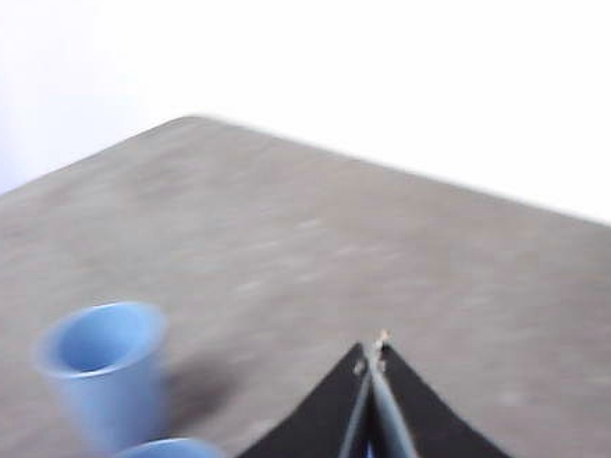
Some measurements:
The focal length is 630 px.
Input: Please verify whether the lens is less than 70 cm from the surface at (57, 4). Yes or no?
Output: no
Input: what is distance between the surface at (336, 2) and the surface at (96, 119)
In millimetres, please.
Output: 564 mm
